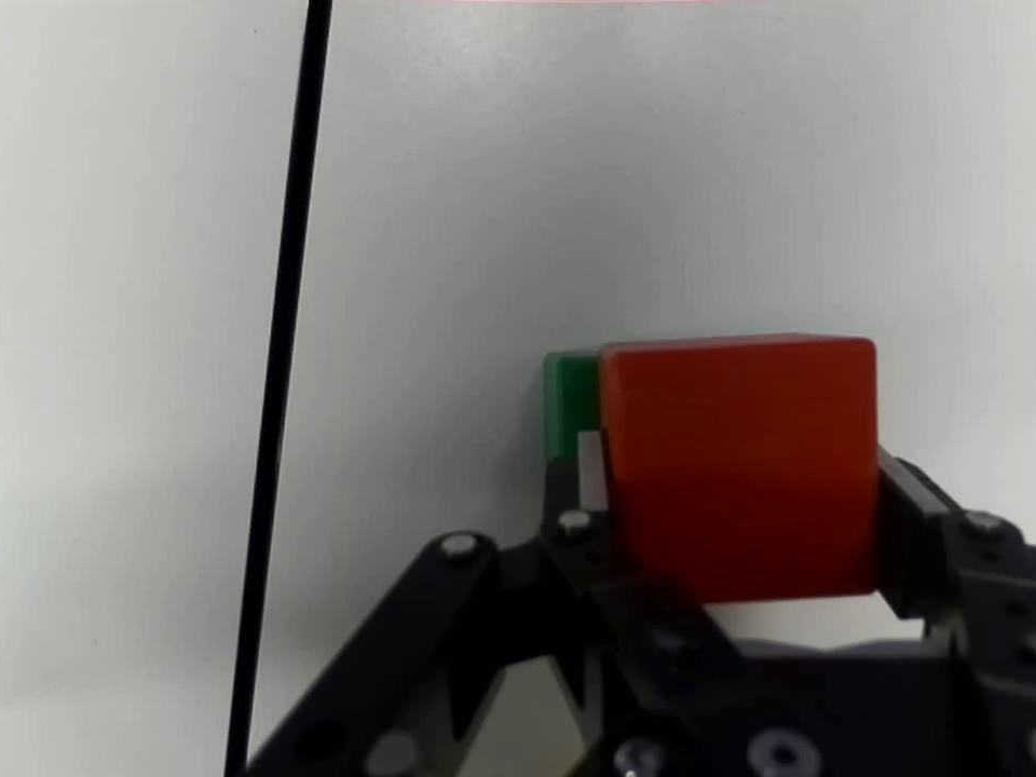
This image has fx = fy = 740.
(1) To pick up the red block near (744, 432), how wide is it across? Roughly is fine.
Solution: 53 millimetres.
(2) Camera-wise, the green block near (570, 399) or the red block near (744, 432), which is closer?
Solution: The red block.
(3) need distance the green block near (570, 399) to the red block near (744, 432)
Roughly is fine.
Solution: 63 millimetres.
